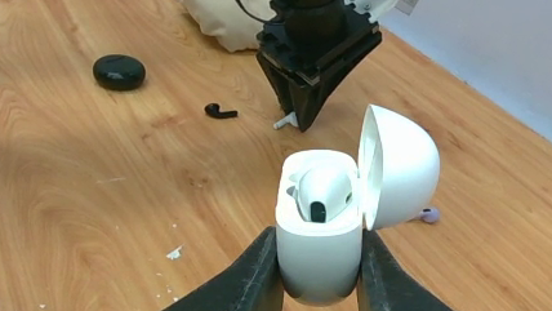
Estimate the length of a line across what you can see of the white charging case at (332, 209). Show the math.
True span ≈ 4.8 cm
Opposite edges: (280, 270), (410, 120)
Span in pixels = √((410 − 280)² + (270 − 120)²) = 198 px
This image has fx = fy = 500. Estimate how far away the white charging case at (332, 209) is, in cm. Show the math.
Distance from the camera = focal length × true span / span in pixels = 500 × 4.8 / 198 = 12.1 cm
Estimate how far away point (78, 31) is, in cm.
57.5
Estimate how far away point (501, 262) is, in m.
0.43
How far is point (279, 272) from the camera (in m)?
0.12
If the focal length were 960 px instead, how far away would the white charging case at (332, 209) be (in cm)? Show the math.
Distance from the camera = focal length × true span / span in pixels = 960 × 4.8 / 198 = 23.3 cm
